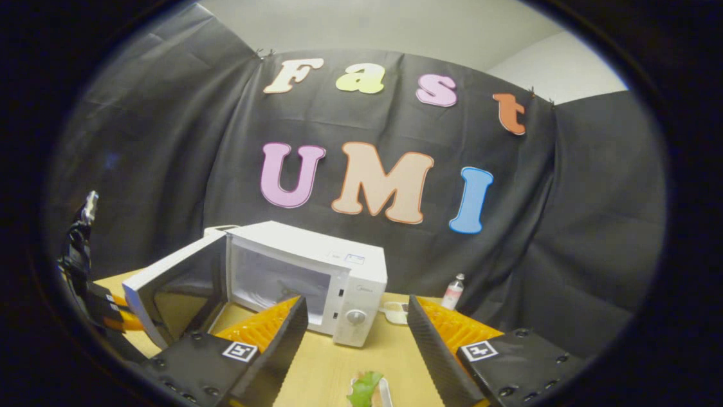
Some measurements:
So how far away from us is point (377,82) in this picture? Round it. 0.84 meters
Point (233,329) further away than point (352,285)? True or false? false
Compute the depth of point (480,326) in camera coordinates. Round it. 0.08 meters
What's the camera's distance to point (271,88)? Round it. 0.85 meters
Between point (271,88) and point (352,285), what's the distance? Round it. 1.10 meters
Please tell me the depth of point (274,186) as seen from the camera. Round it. 0.84 meters
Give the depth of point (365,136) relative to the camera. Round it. 0.83 meters
